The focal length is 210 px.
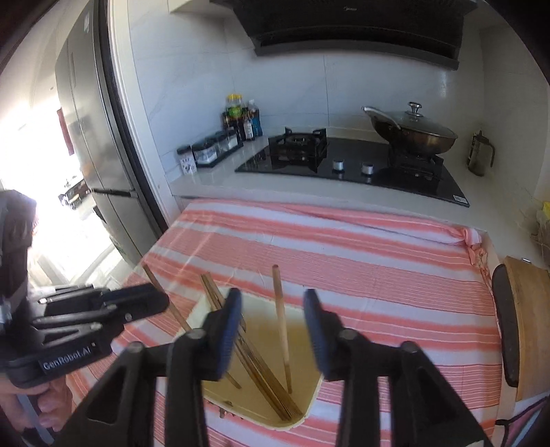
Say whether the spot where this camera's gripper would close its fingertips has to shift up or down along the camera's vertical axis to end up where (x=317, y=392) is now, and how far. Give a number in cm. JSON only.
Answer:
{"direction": "down", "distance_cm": 10.2}

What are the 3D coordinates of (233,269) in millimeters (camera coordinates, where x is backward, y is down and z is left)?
(-425, 66, 77)

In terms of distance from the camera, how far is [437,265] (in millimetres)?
345

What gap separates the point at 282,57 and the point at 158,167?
73.8 cm

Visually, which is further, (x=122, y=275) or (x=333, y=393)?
(x=122, y=275)

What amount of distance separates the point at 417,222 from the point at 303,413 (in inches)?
17.16

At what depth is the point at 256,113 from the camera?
0.91 m

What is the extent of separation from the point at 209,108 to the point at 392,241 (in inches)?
34.58

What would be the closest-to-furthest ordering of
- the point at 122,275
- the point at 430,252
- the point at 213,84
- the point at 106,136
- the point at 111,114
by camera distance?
1. the point at 430,252
2. the point at 111,114
3. the point at 106,136
4. the point at 213,84
5. the point at 122,275

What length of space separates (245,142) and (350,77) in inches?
22.98

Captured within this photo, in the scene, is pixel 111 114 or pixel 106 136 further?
pixel 106 136

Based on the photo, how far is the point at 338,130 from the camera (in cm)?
85.5

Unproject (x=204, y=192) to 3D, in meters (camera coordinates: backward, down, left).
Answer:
(-0.645, -0.144, 0.215)

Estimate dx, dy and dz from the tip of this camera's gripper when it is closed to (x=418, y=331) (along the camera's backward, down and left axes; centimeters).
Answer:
(-13.2, 11.9, -24.3)

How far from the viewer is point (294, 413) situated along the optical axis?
0.14m

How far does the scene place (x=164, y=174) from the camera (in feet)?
2.20

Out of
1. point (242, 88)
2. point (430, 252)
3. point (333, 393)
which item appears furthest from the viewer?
point (242, 88)

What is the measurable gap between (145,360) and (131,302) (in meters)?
0.07

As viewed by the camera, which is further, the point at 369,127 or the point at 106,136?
the point at 369,127

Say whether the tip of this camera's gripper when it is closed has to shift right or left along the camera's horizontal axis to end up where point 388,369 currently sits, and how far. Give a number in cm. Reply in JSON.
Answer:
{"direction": "right", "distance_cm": 4.5}

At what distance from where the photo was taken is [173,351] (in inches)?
2.55

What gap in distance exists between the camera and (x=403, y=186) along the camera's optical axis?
19.27 inches

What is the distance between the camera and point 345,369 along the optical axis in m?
0.07

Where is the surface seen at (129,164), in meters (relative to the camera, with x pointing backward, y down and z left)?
(-0.601, -0.261, 0.508)

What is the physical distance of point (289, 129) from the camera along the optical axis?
0.77 metres

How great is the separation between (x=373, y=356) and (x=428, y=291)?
1.194ft

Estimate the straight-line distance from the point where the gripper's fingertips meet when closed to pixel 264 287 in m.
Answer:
0.26
